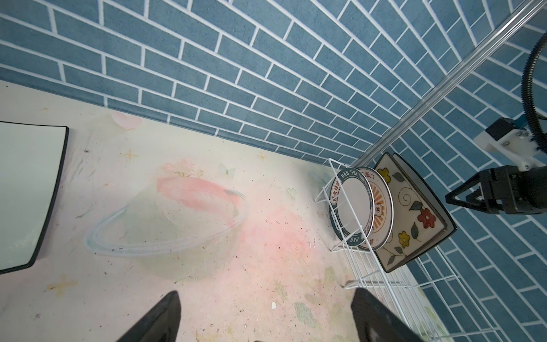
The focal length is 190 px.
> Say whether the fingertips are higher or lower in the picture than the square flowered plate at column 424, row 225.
lower
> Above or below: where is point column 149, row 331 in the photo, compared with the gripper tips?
below
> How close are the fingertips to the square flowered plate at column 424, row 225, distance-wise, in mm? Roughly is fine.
438 mm
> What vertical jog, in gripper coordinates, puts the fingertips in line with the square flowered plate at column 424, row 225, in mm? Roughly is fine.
151 mm down
